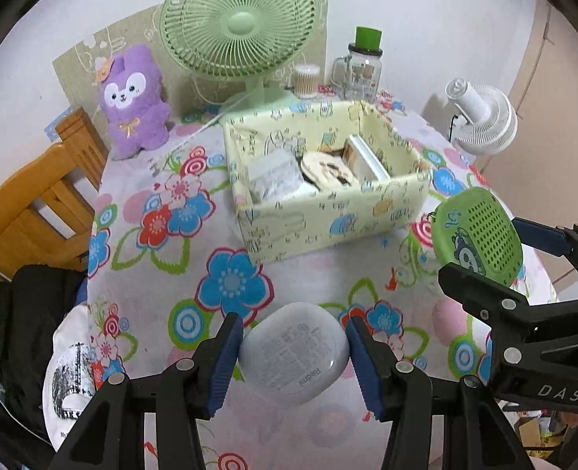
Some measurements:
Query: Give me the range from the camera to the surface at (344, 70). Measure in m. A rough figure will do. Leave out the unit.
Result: 0.43
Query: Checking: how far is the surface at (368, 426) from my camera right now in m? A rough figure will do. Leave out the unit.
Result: 0.17
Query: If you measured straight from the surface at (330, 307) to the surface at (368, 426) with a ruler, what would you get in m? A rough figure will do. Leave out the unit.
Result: 0.13
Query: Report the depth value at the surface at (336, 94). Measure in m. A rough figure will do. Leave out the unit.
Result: 0.51
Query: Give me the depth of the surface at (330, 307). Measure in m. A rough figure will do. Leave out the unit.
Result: 0.24
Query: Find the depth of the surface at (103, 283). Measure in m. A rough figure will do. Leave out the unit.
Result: 0.26
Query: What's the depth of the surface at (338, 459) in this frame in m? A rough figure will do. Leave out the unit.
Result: 0.15
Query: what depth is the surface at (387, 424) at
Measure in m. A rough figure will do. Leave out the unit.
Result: 0.17
